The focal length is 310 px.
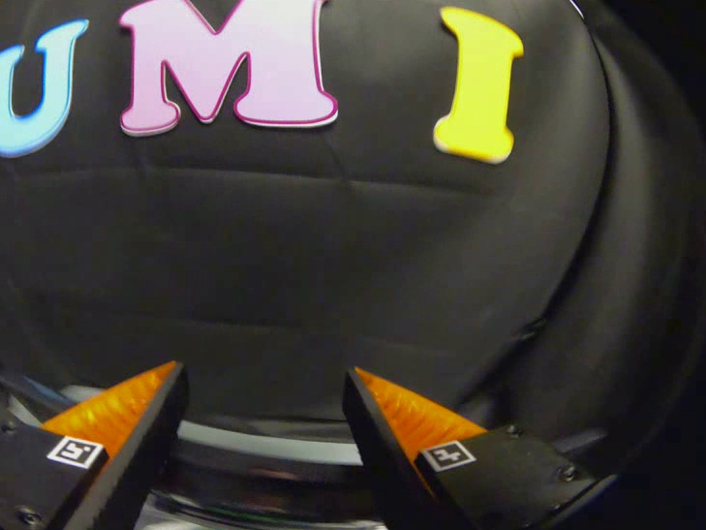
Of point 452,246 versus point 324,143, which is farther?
point 452,246

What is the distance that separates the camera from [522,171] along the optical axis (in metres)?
0.565

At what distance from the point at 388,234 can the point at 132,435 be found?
53.7 centimetres

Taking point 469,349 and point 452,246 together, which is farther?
point 469,349

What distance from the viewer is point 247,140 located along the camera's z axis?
44.7 cm

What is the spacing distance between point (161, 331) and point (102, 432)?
649mm

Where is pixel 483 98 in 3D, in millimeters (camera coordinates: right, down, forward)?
(281, -350, 478)

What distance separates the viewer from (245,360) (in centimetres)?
67.1

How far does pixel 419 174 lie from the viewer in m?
0.530

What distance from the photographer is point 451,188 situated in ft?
1.816

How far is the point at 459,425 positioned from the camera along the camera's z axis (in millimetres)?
104

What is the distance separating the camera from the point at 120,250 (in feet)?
1.618

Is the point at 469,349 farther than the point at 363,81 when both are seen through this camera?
Yes

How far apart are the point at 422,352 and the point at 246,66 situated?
78.1 centimetres

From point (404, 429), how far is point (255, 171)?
48.3cm

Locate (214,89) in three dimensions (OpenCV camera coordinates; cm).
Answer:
(-20.3, -32.8, 39.0)

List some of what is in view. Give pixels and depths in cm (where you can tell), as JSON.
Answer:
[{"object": "black cloth wall", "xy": [262, 268], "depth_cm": 56.4}, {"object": "washing machine", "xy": [262, 452]}]

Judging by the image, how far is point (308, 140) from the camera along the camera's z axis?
0.467m
